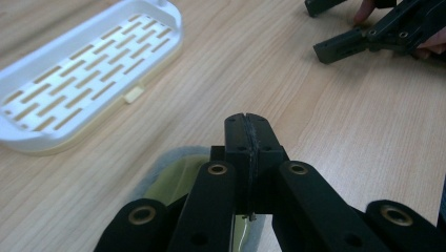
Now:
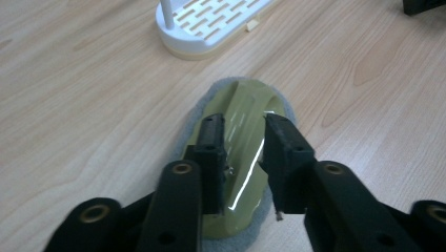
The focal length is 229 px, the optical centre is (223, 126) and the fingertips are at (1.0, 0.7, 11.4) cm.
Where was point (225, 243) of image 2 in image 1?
out of view
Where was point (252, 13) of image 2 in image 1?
[130, 81]
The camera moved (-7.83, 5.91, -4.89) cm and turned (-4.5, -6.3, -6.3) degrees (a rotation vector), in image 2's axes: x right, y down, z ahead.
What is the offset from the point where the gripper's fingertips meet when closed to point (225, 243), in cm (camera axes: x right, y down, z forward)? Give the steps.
Same point in image 1: out of view, so can't triangulate
Depth by eye ≈ 14.1 cm
Right of the camera = (x − centre x) × depth / focal length = (225 − 223) × 14.1 / 229 = 0.1 cm
Down from the camera = (y − centre y) × depth / focal length = (243 − 126) × 14.1 / 229 = 7.2 cm
Offset = (right, down, depth) − fingertips = (0.1, 7.2, 14.1) − (1.0, 0.7, 11.4) = (-0.9, 6.5, 2.7) cm
Between the fingers? no
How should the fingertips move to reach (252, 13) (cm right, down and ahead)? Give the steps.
Same point in image 1: (130, 81)
Lens distortion: small
Without the rotation = (130, 81) rotated by (4.5, 6.3, 6.3) degrees = (163, 56)
Parallax in x = 163 − 252 = -89 px
Pixels from centre = 163 − 223 = -60 px
Depth = (focal length × move right − pixels from centre × move ahead) / parallax = (229 × (-7.83) − (-60) × (-4.89)) / (-89) = (-1793.07 − 293.4) / (-89) = -2086.47 / (-89) = 23.4 cm
Right of the camera ≈ 3.1 cm
Down from the camera ≈ -11.7 cm
Offset = (right, down, depth) − fingertips = (3.1, -11.7, 23.4) − (1.0, 0.7, 11.4) = (2.1, -12.4, 12.0) cm
Between the fingers? no
